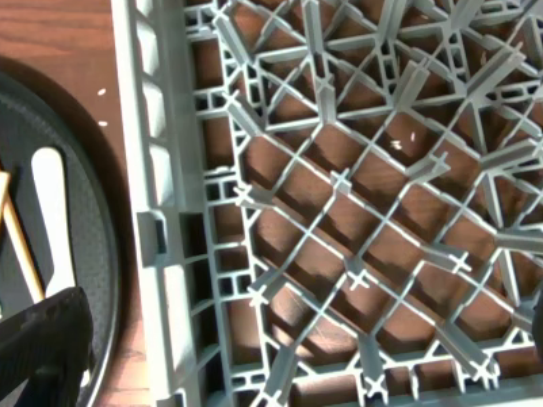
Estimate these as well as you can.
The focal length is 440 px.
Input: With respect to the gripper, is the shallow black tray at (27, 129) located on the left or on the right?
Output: left
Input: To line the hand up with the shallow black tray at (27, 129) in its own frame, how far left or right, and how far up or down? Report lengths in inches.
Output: 8.7 left, 1.8 down
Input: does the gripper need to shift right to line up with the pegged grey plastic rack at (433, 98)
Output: yes
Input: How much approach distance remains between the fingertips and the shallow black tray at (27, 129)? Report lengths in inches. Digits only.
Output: 9.7
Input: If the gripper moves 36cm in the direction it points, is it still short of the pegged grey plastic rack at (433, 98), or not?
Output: no
